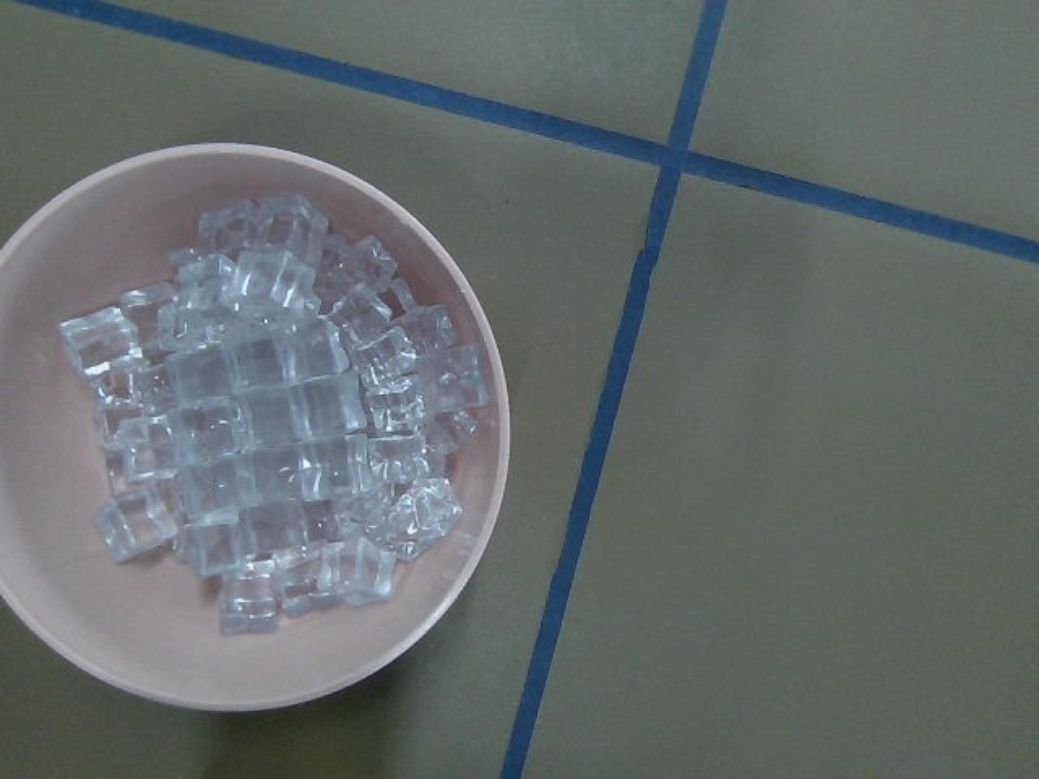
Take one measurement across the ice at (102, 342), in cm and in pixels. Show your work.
Physical size ≈ 2.2 cm
Edges: (92, 313), (110, 366)
Size in the image = √((110 - 92)² + (366 - 313)²) = 56 px
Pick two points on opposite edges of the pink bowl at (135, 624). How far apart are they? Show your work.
Physical size ≈ 19.9 cm
Edges: (254, 146), (254, 708)
Size in the image = 708 - 146 = 562 px
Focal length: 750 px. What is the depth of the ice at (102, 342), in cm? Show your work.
Depth = focal length · physical size / size in the image = 750 · 2.2 / 56 = 29.5 cm
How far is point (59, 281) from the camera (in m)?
0.29
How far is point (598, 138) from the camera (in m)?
0.35
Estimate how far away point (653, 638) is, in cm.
36.4
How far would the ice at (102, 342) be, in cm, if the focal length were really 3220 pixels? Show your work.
Depth = focal length · physical size / size in the image = 3220 · 2.2 / 56 = 126.5 cm
